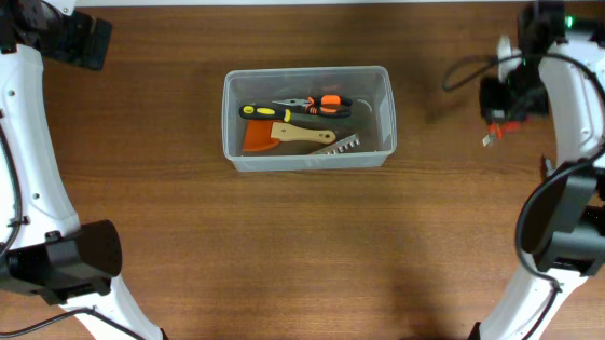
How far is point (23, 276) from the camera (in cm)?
48.7
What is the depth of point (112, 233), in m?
0.535
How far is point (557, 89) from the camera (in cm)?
58.0
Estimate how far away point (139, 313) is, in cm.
64.3
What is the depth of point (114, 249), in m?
0.531
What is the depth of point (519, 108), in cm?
75.4
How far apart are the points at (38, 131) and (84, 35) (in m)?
0.204
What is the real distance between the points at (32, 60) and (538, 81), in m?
0.616
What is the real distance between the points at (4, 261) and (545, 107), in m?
0.739
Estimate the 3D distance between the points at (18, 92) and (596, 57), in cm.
61.1
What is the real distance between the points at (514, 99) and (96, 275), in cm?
61.2
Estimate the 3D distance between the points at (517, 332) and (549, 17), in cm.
39.7
